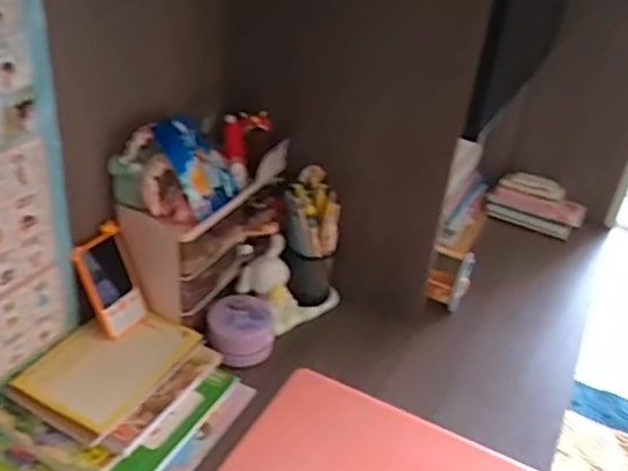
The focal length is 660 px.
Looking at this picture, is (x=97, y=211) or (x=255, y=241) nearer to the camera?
(x=97, y=211)

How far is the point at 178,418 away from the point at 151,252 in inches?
7.56

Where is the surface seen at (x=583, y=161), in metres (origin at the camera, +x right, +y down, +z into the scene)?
(0.489, -0.135, 1.206)

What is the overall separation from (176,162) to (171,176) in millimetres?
22

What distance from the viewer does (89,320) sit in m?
0.777

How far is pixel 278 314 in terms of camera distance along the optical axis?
34.27 inches

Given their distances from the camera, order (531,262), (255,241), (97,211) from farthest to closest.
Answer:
1. (531,262)
2. (255,241)
3. (97,211)

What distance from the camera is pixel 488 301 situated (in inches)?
49.19

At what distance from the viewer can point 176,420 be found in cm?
75.0

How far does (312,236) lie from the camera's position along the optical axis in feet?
2.772

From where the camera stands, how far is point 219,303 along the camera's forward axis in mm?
855

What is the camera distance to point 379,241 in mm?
879

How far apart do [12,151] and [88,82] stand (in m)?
0.149

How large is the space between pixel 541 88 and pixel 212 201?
0.761 metres

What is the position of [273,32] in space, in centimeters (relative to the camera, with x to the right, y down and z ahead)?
(-5.2, -25.9, 84.9)

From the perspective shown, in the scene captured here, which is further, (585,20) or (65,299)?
(585,20)

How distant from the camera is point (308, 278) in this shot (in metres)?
0.887

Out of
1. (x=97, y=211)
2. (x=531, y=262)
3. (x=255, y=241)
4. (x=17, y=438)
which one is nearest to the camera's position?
(x=17, y=438)

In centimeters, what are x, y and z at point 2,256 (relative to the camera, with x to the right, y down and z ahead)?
(-30.2, 2.1, 64.4)

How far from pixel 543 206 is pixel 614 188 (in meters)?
0.147

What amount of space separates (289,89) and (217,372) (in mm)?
370

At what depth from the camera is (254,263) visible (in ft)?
2.899

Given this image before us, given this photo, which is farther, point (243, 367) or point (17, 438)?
point (243, 367)
